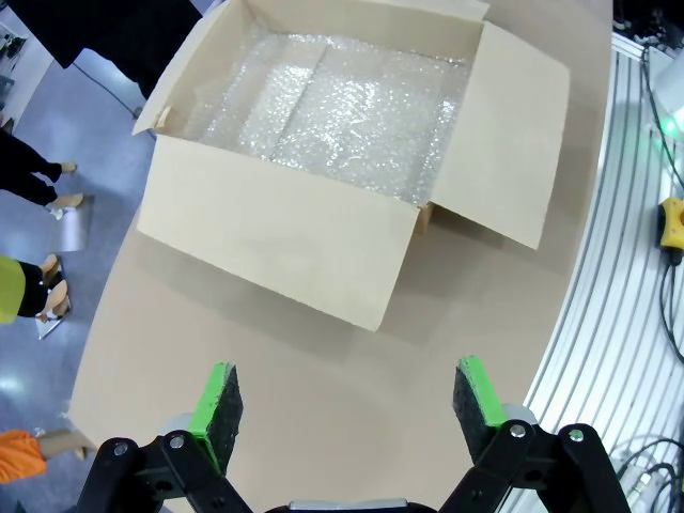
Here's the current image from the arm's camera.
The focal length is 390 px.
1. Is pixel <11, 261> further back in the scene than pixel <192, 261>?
yes
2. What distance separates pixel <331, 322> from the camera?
445mm
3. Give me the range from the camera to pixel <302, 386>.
436mm
